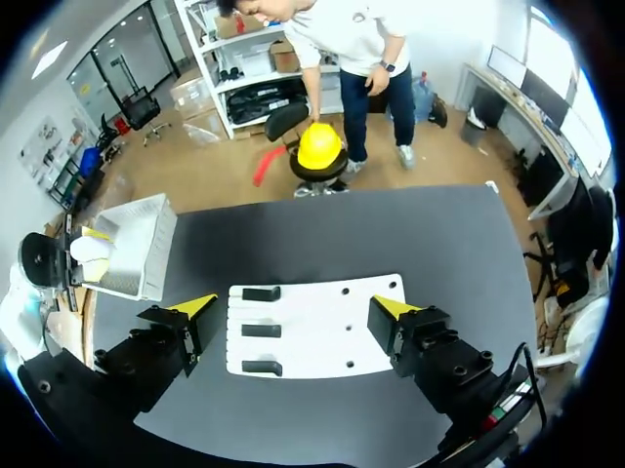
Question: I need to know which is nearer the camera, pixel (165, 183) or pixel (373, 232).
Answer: Pixel (373, 232) is nearer the lens.

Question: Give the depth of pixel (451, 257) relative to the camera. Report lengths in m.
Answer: Somewhere near 0.320 m.

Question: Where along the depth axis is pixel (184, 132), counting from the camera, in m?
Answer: The depth is 2.153 m.

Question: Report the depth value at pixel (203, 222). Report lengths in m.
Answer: Approximately 0.435 m.

